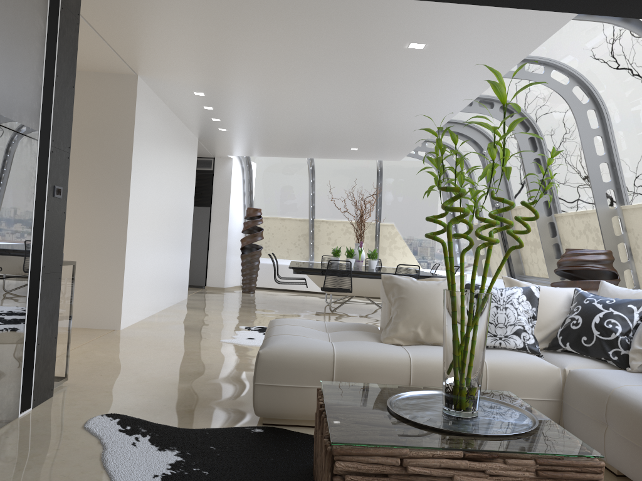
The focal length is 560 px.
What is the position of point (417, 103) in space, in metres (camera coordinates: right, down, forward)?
(1.18, -1.66, 6.75)

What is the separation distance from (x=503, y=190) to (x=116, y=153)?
19.4ft

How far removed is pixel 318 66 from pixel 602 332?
3624 millimetres

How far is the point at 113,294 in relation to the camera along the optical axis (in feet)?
20.6

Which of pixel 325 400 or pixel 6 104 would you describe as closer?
pixel 325 400

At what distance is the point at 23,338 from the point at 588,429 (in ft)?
10.5

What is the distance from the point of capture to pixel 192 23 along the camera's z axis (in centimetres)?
469

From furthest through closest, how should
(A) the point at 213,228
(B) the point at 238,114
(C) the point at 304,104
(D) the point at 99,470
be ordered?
1. (A) the point at 213,228
2. (B) the point at 238,114
3. (C) the point at 304,104
4. (D) the point at 99,470

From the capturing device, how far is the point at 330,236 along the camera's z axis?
13.0 m

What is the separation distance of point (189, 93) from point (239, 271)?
659 centimetres

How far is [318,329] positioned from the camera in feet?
13.8

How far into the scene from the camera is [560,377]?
10.9ft

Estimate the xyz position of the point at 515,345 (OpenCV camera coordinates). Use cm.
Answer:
(126, 68, 359)

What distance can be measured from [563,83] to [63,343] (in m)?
5.70

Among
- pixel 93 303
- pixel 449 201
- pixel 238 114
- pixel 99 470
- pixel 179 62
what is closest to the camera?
pixel 449 201

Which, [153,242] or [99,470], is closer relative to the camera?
[99,470]

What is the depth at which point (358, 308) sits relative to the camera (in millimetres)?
10237

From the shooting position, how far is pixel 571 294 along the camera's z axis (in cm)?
402

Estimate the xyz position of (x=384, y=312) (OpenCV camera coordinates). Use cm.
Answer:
(51, 57, 442)

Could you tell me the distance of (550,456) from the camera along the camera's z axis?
1.95 metres

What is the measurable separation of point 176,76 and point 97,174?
142cm

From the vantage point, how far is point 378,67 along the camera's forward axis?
5507 mm

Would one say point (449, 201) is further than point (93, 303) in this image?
No
